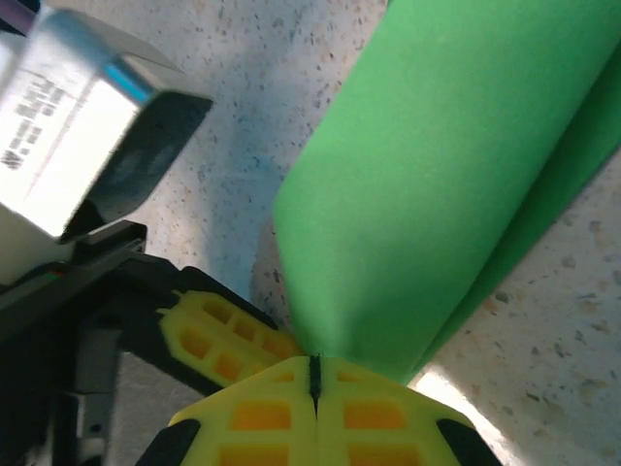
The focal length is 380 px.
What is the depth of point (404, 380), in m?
0.100
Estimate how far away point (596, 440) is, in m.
0.074
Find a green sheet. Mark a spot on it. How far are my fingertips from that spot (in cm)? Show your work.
Where the fingertips would meet: pixel (317, 378), depth ≈ 9.3 cm
Green sheet: pixel (473, 118), depth ≈ 8.1 cm
Forward = object depth - fingertip depth = 8.1 - 9.3 = -1.2 cm
Right of the fingertips ≈ 3.3 cm
Down from the fingertips ≈ -6.0 cm
Total distance = √(forward² + right² + down²) = √((-1.2)² + 3.3² + (-6.0)²) = 7.0 cm
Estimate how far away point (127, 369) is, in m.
0.089
